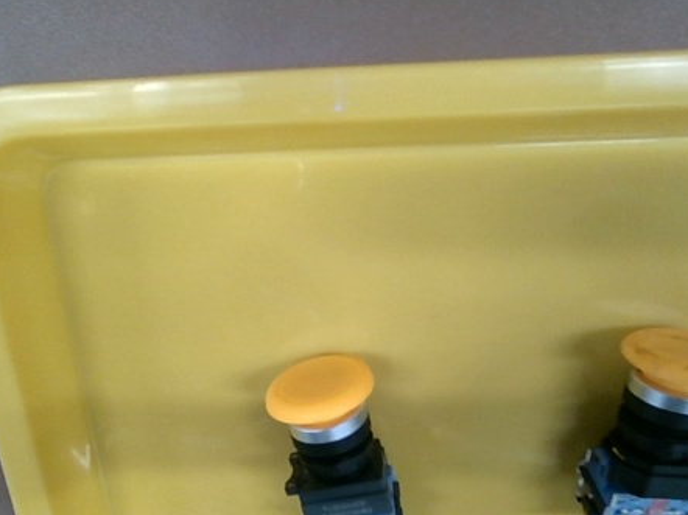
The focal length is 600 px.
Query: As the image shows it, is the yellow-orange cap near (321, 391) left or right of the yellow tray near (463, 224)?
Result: Left.
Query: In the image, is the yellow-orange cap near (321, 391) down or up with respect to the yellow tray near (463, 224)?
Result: Down.
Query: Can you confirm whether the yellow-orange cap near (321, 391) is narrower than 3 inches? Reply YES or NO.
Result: YES.
